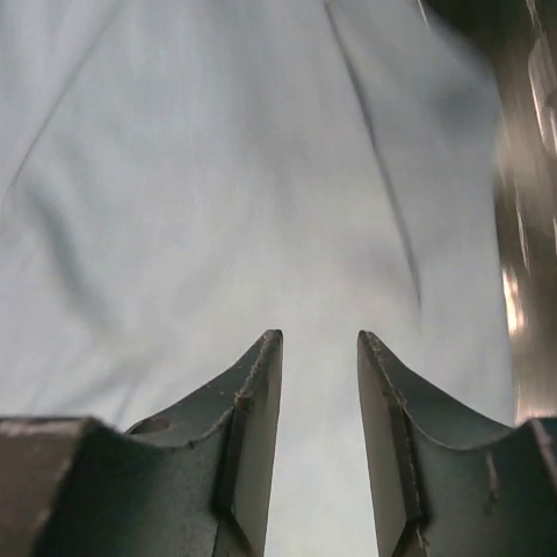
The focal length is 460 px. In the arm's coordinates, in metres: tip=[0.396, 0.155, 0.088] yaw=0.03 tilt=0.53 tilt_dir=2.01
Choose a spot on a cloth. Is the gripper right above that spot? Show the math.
Cloth: at (186, 176)
Where the gripper would land: (359, 261)
Gap right in the image: about -0.087 m
Gap up in the image: about 0.040 m
Image right, in the arm's axes = (cos(yaw), sin(yaw)) = (cos(0.03), sin(0.03)) = (1.000, 0.030)
Image up, in the arm's axes = (-sin(yaw), cos(yaw)) = (-0.030, 1.000)
Move = gap right * image right + gap up * image up = -0.087 * (1.000, 0.030) + 0.040 * (-0.030, 1.000) = (-0.088, 0.037) m
Target = tip + move = (0.396, 0.155) + (-0.088, 0.037) = (0.308, 0.192) m
Length of the move = sqrt((-0.088)^2 + 0.037^2) = 0.095 m
Lined up (within 0.02 m)? 0.095 >= 0.02, so no
